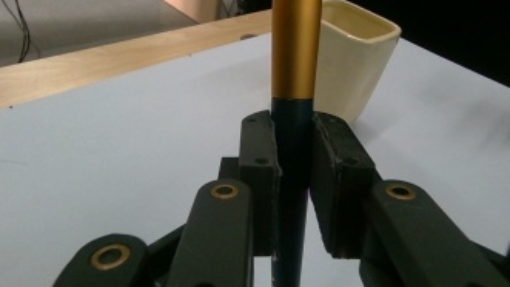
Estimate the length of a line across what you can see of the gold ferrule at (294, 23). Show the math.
True span ≈ 1.3 cm
Endpoints: (273, 23), (320, 25)
Apparent span = √((320 − 273)² + (25 − 23)²) = 47 px
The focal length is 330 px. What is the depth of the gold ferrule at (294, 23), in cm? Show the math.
Distance = focal length × true span ÷ apparent span = 330 × 1.3 ÷ 47 = 9.1 cm
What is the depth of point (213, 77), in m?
0.390
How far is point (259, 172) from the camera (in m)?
0.078
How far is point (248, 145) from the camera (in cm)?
8.7
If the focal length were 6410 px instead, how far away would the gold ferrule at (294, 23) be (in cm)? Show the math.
Distance = focal length × true span ÷ apparent span = 6410 × 1.3 ÷ 47 = 177.3 cm
